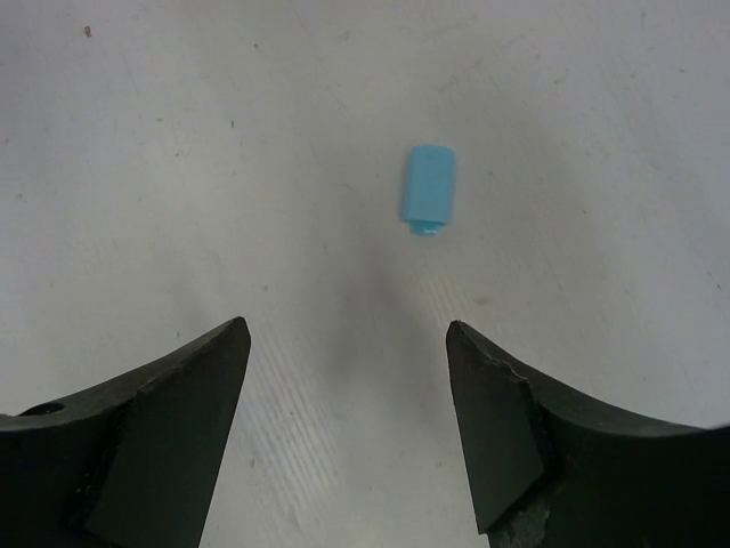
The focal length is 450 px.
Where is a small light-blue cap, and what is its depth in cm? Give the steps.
Location: (428, 188)
Endpoints: (425, 235), (431, 145)
Size in pixels = sqrt((431 - 425)**2 + (235 - 145)**2) = 90 px
Actual size ~ 4.6 cm
Distance from the camera = focal length * actual size / size in pixels = 450 * 4.6 / 90 = 23.0 cm
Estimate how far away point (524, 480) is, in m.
0.080
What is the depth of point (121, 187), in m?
0.253
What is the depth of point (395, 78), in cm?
24.8
